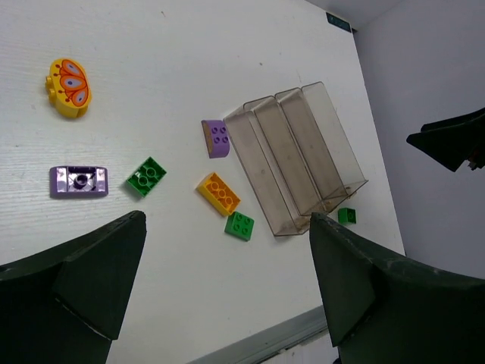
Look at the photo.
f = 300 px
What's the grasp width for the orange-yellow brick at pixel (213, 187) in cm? 3.7 cm
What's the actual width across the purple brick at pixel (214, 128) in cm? 3.5 cm
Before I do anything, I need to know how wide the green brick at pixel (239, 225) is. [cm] 4.4 cm
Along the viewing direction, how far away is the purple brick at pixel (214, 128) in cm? 47.3 cm
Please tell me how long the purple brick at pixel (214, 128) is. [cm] 6.2 cm
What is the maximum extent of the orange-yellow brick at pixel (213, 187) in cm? 6.8 cm
